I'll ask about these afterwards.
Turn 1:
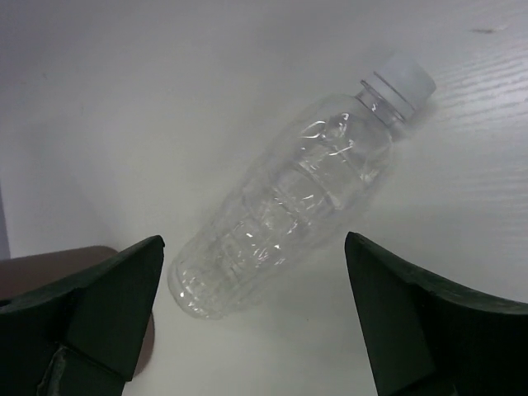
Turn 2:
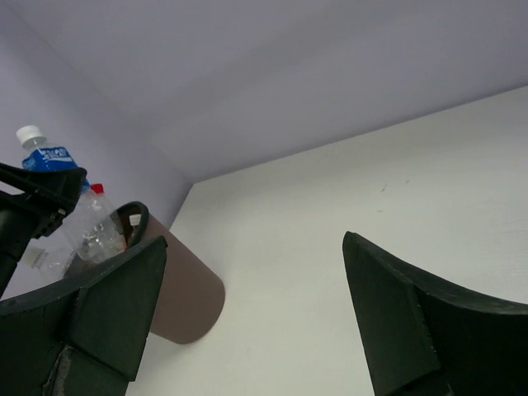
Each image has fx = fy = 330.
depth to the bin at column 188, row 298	58.5 cm.
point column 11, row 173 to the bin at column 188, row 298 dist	33.4 cm.
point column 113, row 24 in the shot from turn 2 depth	75.0 cm.
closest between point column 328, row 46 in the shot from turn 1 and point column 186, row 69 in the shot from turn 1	Point column 328, row 46 in the shot from turn 1.
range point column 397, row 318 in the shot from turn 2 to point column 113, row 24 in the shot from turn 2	88.4 cm.
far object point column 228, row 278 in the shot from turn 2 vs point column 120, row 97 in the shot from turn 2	Point column 120, row 97 in the shot from turn 2.
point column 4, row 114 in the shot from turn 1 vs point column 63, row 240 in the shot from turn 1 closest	Point column 63, row 240 in the shot from turn 1.
